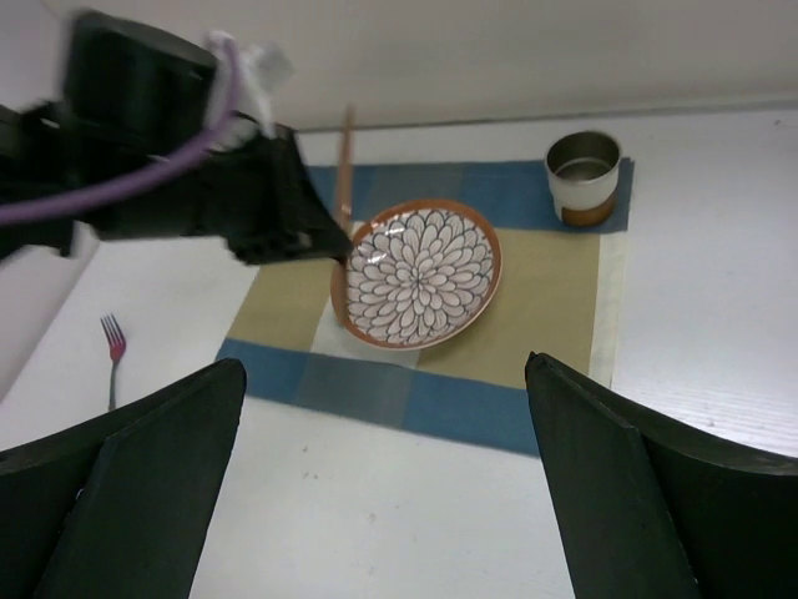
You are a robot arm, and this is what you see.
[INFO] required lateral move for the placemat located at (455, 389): Right
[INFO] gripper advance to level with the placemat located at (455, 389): 17.9 cm
